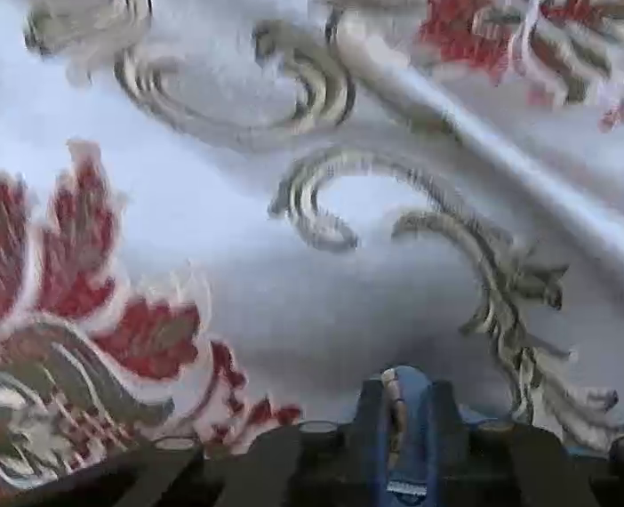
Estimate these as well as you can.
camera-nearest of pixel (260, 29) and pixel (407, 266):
Pixel (407, 266)
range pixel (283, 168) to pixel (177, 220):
3.2 cm
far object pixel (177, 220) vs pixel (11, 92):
Pixel (11, 92)
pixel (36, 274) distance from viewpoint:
17.6 cm
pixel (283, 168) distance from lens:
17.6 cm
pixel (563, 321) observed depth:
17.2 cm
